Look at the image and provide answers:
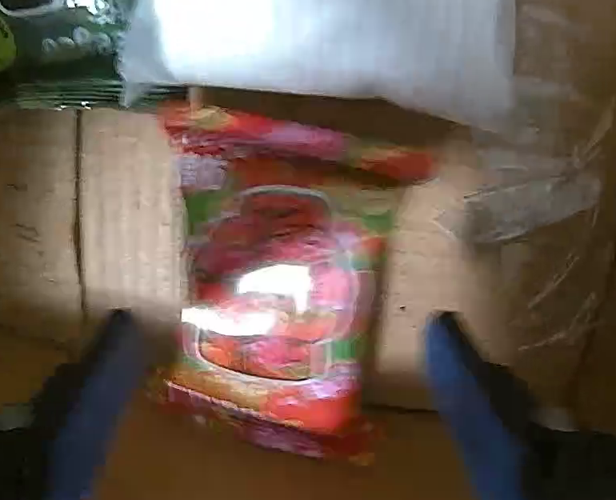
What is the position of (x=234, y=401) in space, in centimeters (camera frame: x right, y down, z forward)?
(-2.7, 5.8, 18.1)

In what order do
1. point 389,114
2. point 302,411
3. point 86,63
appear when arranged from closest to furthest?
point 86,63
point 389,114
point 302,411

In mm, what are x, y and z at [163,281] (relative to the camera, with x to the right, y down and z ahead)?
(-57, 13, 190)

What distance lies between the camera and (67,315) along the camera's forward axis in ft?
0.674

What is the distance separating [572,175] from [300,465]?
0.472 ft

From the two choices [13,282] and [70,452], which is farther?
[13,282]

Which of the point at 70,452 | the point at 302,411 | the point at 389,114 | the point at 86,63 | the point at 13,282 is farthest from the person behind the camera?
the point at 13,282

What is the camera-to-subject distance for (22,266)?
0.654ft

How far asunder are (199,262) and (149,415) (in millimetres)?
76

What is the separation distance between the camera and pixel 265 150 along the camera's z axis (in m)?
0.150

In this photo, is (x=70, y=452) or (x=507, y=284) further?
(x=507, y=284)

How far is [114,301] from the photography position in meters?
0.198

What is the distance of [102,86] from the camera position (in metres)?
0.138

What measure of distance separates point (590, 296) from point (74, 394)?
17.3cm

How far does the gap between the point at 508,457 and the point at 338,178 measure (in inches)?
3.96

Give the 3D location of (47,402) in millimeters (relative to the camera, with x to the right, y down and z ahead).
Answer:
(-47, 30, 80)

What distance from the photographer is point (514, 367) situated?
187 mm

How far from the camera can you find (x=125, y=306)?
0.198 metres

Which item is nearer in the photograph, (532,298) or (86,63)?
(86,63)

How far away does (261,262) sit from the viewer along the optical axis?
0.536 ft

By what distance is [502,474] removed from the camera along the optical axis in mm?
79

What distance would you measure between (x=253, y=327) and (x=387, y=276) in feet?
0.168

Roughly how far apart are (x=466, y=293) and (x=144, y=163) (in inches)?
5.05
